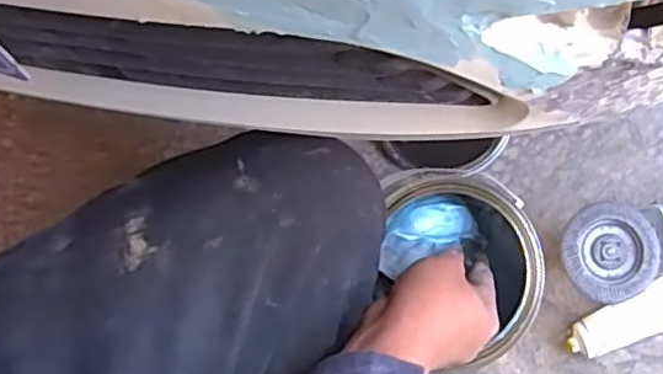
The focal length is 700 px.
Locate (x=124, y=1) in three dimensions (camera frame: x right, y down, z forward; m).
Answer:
(-0.086, -0.080, 0.315)

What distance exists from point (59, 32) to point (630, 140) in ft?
1.81

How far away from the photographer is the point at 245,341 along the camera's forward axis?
475 millimetres

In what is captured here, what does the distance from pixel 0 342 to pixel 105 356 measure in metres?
0.06

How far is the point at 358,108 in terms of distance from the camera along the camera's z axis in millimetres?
445

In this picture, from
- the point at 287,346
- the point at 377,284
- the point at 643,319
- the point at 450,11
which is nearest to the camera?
the point at 450,11

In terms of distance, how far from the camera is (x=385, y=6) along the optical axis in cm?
28.6

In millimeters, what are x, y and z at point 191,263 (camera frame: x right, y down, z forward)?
(-83, 46, 478)

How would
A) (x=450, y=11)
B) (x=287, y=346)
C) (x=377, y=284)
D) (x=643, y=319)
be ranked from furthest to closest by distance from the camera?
(x=643, y=319), (x=377, y=284), (x=287, y=346), (x=450, y=11)

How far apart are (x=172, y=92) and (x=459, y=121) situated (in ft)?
0.60

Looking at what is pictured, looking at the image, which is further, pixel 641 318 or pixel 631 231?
pixel 641 318

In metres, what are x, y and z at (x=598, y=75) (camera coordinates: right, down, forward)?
(0.143, -0.059, 0.352)

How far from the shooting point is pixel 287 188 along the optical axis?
0.50 meters

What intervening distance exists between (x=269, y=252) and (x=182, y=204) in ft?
0.23

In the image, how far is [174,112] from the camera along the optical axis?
1.589 feet

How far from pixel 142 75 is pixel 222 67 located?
6.7cm

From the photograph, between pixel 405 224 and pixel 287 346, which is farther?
pixel 405 224

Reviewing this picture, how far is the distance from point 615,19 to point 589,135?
41.0 centimetres

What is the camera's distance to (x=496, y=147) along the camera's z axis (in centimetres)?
74.2

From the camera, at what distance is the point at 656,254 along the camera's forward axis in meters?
0.60

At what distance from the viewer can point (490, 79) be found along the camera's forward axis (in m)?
0.35

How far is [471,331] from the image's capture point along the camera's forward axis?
529mm

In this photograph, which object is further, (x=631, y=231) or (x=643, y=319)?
(x=643, y=319)
